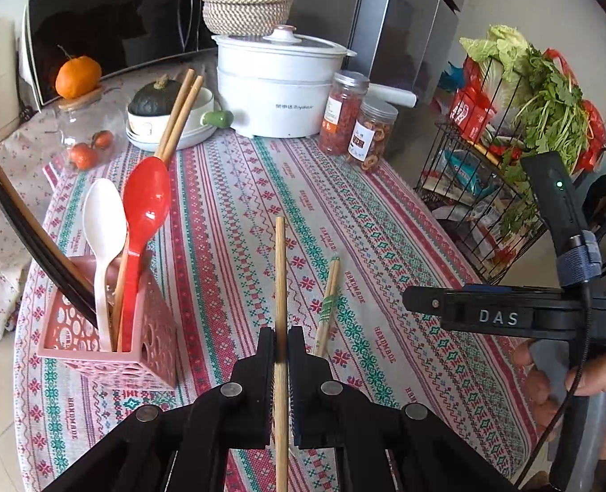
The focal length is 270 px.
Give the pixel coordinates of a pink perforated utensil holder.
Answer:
(112, 348)

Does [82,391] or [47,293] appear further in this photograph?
[47,293]

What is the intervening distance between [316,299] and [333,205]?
152 millimetres

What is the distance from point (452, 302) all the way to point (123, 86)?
69.2cm

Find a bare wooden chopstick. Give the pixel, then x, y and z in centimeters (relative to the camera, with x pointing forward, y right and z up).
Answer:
[280, 272], at (14.9, -1.2, -1.5)

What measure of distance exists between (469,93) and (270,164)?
403 millimetres

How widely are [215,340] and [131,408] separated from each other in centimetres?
10.2

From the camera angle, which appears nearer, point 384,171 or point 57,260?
point 57,260

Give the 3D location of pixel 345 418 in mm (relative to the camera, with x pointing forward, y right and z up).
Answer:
(66, 13, -49)

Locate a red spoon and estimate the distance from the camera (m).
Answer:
[146, 205], 0.123 m

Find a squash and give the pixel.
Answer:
[165, 112]

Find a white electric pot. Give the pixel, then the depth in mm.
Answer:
[279,90], 378 mm

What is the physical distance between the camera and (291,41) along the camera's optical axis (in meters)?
0.38

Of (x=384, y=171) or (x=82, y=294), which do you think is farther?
(x=384, y=171)

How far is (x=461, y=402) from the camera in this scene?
0.685ft

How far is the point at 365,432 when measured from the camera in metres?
0.06

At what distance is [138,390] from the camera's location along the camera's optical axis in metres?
0.18

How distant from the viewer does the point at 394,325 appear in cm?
26.8

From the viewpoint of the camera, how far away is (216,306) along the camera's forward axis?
0.816ft

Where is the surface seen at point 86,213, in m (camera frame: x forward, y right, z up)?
(0.136, -0.139, 0.024)

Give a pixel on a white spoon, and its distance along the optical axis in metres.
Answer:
(103, 219), 0.140 metres

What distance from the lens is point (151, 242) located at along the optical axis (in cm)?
28.0

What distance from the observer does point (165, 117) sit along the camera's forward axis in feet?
1.11
